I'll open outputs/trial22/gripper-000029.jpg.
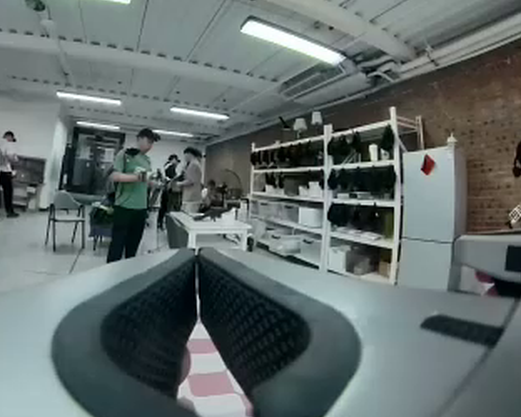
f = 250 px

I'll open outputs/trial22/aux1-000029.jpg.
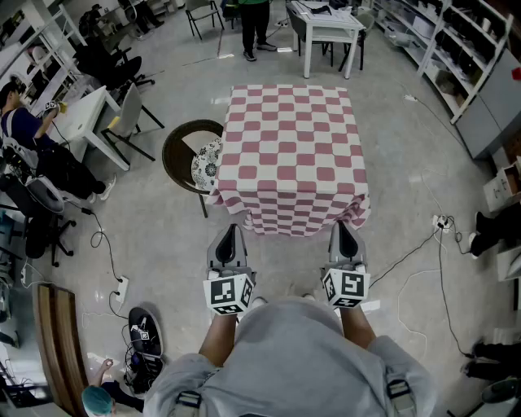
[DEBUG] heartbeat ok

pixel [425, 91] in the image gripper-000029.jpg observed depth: 9 ft.
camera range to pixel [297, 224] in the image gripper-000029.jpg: 13 ft.
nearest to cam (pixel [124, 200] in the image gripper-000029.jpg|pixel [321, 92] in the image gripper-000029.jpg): Pixel [124, 200] in the image gripper-000029.jpg.
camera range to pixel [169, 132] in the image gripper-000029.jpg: 15 ft.
